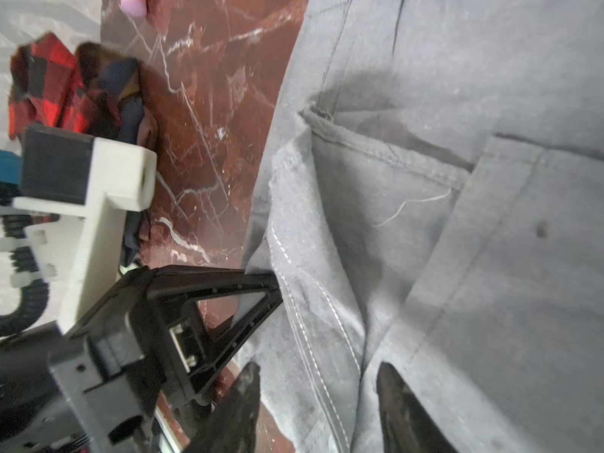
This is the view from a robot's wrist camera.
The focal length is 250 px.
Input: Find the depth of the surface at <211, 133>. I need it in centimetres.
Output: 24.9cm
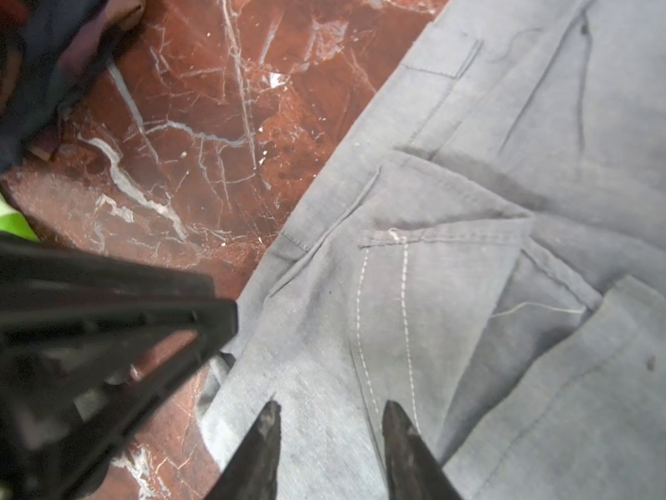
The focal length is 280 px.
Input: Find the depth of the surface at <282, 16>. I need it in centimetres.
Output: 19.4cm
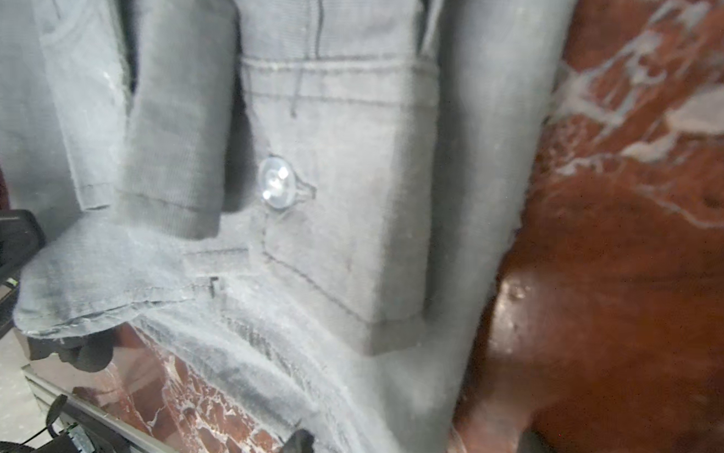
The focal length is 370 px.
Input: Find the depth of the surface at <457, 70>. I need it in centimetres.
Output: 6.5cm
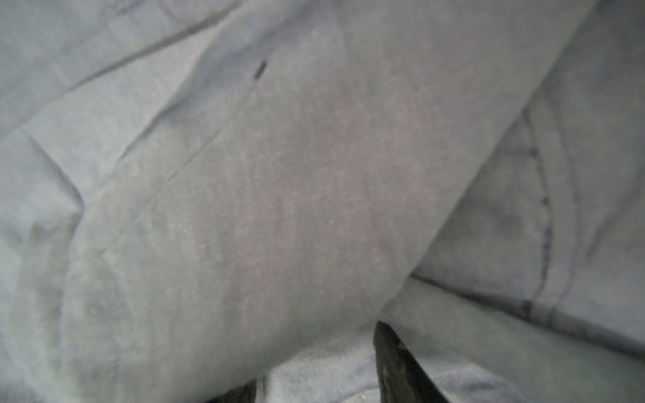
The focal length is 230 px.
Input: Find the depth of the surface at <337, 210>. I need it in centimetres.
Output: 8.1cm
